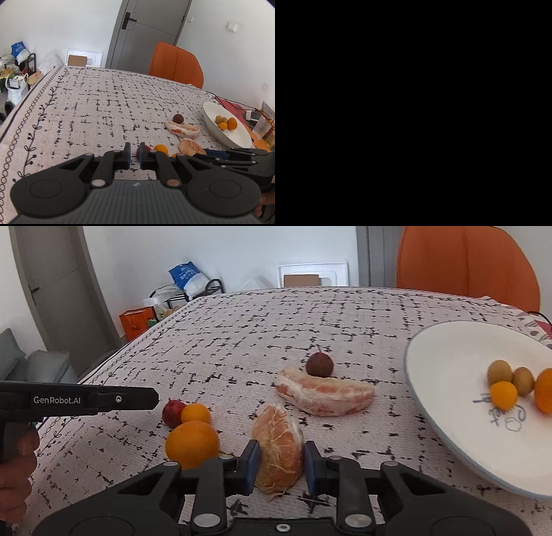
[INFO] the orange chair at (175, 65) observed depth: 81.1 cm
[INFO] the grey door at (142, 34) observed depth: 142.0 cm
[INFO] the patterned tablecloth at (94, 106) observed depth: 24.8 cm
[INFO] the surface at (158, 96) observed depth: 36.8 cm
[INFO] the surface at (113, 43) observed depth: 141.0 cm
[INFO] the surface at (231, 96) observed depth: 86.4 cm
[INFO] the surface at (37, 59) distance from viewpoint: 120.1 cm
[INFO] distance camera to the surface at (173, 135): 25.3 cm
